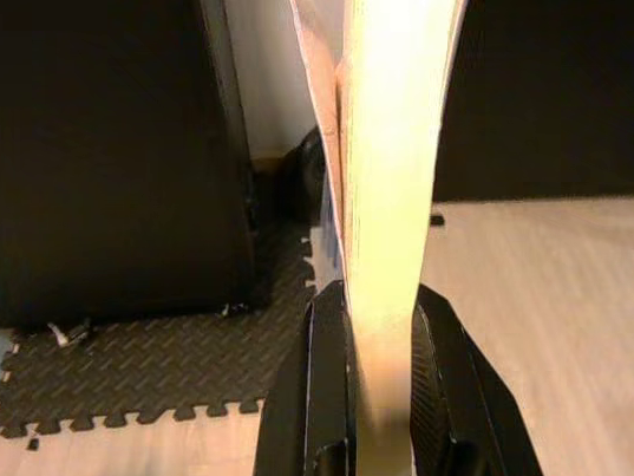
**Check which of the point at (136, 458) and the point at (320, 234) is farther from the camera.
[A] the point at (320, 234)
[B] the point at (136, 458)**
A

**Check which of the point at (308, 213) and the point at (329, 403) is farther from the camera.
[A] the point at (329, 403)
[B] the point at (308, 213)**
B

**Check which of the point at (380, 379) and the point at (631, 379) is farther from the camera.
[A] the point at (631, 379)
[B] the point at (380, 379)**
A

**Give me the range from the camera to the point at (348, 356).
[A] 1.5 centimeters
[B] 7.6 centimeters
[C] 4.5 centimeters
[D] 2.6 centimeters**
B

**Judging from the image, how far is the point at (631, 379) from the point at (308, 213)?
[A] 67.6 centimeters
[B] 104.7 centimeters**
A

**How far is the point at (380, 379) away from the point at (329, 403), in cm?**
1.7 centimeters

